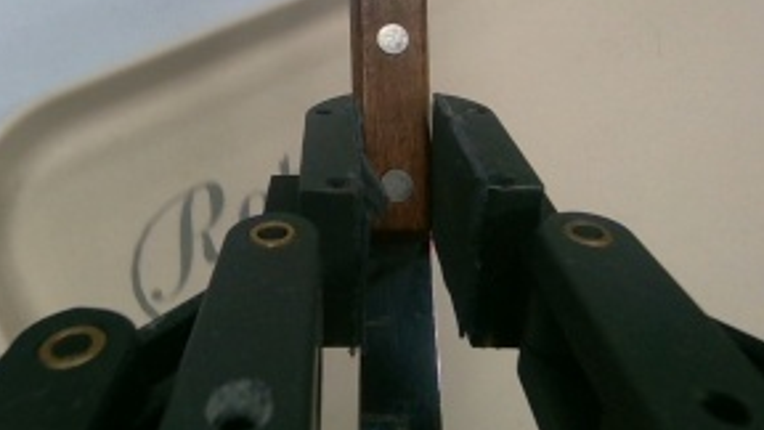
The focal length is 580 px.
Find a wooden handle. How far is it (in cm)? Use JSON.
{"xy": [385, 9], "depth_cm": 10.3}
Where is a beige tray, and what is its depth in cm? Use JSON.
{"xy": [667, 11], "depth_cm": 21.7}
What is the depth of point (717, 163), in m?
0.193
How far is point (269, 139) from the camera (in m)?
0.163
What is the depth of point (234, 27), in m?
0.166
